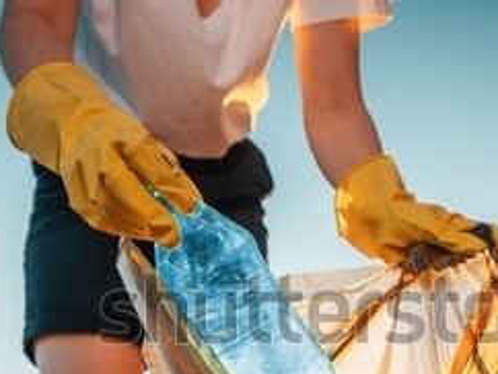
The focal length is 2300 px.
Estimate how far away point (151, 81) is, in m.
2.726
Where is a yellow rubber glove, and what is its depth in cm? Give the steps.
Position in the image: (97, 153)
Endpoints: (21, 81), (180, 239)
Apparent size = sqrt((180 - 21)**2 + (239 - 81)**2) = 224 px
Real size ~ 24.1 cm
Distance from the camera = focal length * real size / apparent size = 2300 * 24.1 / 224 = 247.5 cm
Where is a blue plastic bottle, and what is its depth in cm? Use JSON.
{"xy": [250, 317], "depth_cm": 256.7}
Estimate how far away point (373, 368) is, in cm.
269.2
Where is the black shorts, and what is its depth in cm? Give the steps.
Position in the image: (93, 253)
Endpoints: (27, 298), (266, 165)
Apparent size = sqrt((266 - 27)**2 + (298 - 165)**2) = 274 px
Real size ~ 30.7 cm
Distance from the camera = focal length * real size / apparent size = 2300 * 30.7 / 274 = 257.7 cm
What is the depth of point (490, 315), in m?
2.586
